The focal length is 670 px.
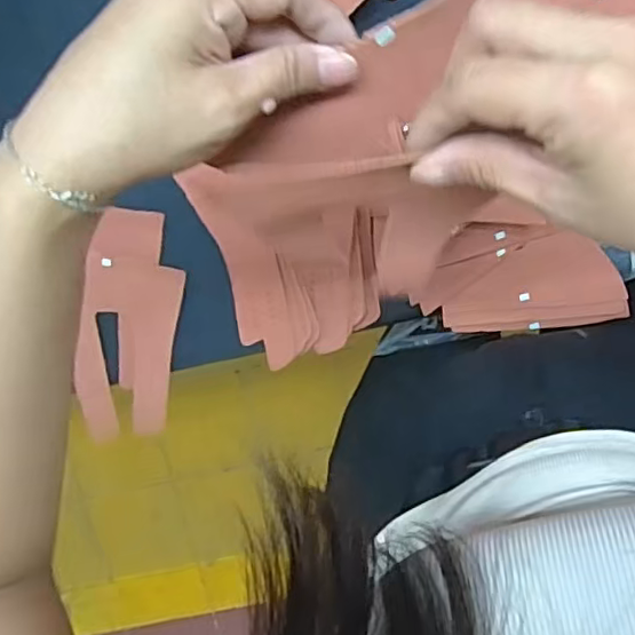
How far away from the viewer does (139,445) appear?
24.59 inches

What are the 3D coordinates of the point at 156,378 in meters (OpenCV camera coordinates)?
(-0.134, 0.050, 0.610)

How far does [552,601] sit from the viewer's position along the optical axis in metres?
0.237

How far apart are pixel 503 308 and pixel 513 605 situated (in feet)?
1.081

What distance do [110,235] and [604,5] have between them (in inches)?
16.63

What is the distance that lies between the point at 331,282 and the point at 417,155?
319 millimetres

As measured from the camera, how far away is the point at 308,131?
0.944 feet

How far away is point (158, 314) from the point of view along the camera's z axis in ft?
1.960

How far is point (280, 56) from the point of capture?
9.98 inches

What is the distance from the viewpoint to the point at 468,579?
0.843 feet

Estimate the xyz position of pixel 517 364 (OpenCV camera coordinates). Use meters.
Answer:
(0.141, 0.031, 0.455)

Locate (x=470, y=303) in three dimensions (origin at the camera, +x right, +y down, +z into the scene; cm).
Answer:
(12.9, -1.3, 54.4)

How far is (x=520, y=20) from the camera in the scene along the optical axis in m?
0.204

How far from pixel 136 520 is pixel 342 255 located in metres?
0.297

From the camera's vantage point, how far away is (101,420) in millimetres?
622

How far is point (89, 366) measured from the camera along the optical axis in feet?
2.007

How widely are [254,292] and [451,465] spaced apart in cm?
22.7
